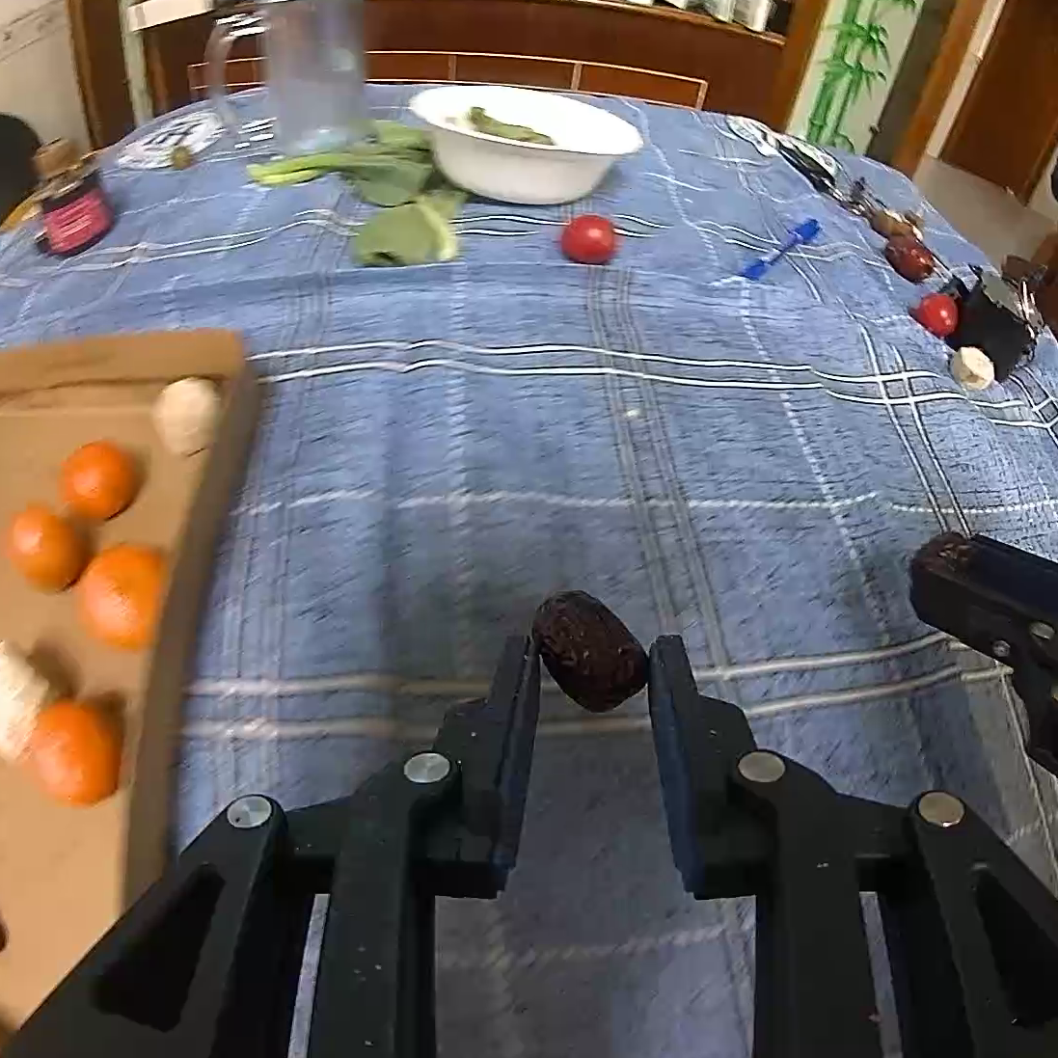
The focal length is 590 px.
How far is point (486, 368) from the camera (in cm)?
25.7
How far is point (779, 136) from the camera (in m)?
0.543
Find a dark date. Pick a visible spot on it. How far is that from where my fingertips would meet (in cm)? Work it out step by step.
Where the fingertips would meet: pixel (593, 652), depth: about 13.1 cm
Dark date: pixel (588, 651), depth: about 11.6 cm
Ahead = object depth - fingertip depth = 11.6 - 13.1 = -1.5 cm
Right of the fingertips: about -0.1 cm
Down from the fingertips: about -0.4 cm
Straight-line distance = sqrt(ahead^2 + right^2 + down^2) = sqrt((-1.5)^2 + (-0.1)^2 + (-0.4)^2) = 1.6 cm
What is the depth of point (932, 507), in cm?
25.6
